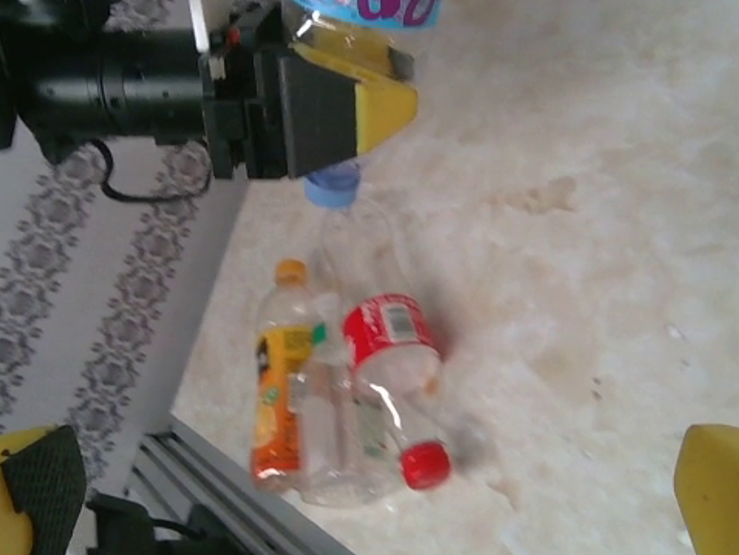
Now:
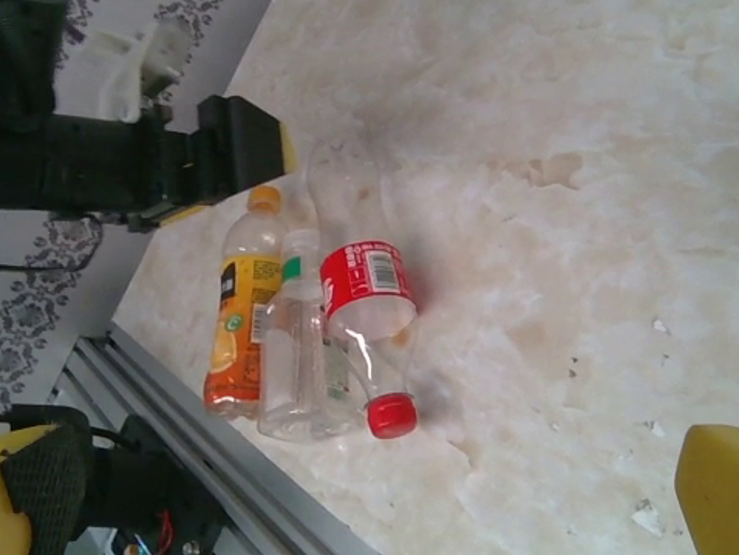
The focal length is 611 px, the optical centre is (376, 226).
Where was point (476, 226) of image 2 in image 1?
[487, 264]
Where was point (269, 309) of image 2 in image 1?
[302, 378]
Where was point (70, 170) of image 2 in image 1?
moved
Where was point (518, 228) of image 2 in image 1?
[525, 258]
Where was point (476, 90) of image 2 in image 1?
[470, 134]
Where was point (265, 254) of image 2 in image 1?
[295, 325]
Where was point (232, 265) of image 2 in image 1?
[264, 339]
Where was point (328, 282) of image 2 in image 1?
[349, 340]
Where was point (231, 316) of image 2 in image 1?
[268, 389]
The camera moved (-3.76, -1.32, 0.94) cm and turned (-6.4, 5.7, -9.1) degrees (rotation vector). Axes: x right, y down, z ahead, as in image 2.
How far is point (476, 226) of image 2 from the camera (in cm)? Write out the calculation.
Same point in image 1: (487, 264)
Lens distortion: small
Corrected for the turn = (487, 264) rotated by (6.4, -5.7, 9.1) degrees = (423, 208)
Shift in x = 423 − 476 = -53 px
Pixels from centre = 423 − 376 = 47 px
Depth = (focal length × move right − pixels from centre × move ahead) / shift = (611 × (-3.76) − 47 × 0.94) / (-53) = (-2297.36 − 44.18) / (-53) = -2341.54 / (-53) = 44.2 cm
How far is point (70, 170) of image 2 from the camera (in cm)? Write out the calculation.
Same point in image 1: it moved, so can't triangulate
Depth ≈ 32.6 cm
